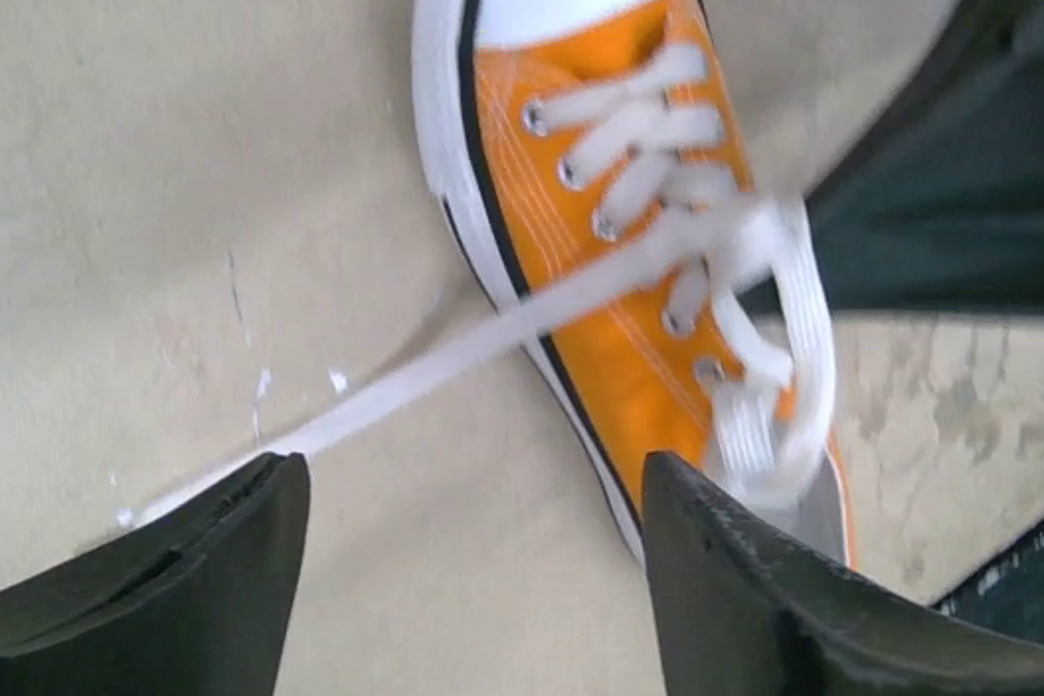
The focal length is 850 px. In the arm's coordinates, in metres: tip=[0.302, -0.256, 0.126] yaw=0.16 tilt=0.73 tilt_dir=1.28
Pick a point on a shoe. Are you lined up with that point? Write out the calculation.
Shoe: at (617, 230)
Where the gripper would land if it went straight down: (346, 343)
Error right in the image ≈ 0.065 m
Error up in the image ≈ 0.035 m
Image right, in the arm's axes = (cos(yaw), sin(yaw)) = (cos(0.16), sin(0.16)) = (0.987, 0.159)
Image up, in the arm's axes = (-sin(yaw), cos(yaw)) = (-0.159, 0.987)
Move = error right × image right + error up × image up = 0.065 × (0.987, 0.159) + 0.035 × (-0.159, 0.987) = (0.059, 0.045) m
Target = tip + move = (0.302, -0.256) + (0.059, 0.045) = (0.361, -0.211) m
Length of the move = √(0.059² + 0.045²) = 0.074 m
Lined up (within 0.02 m)? 0.074 ≥ 0.02, so no
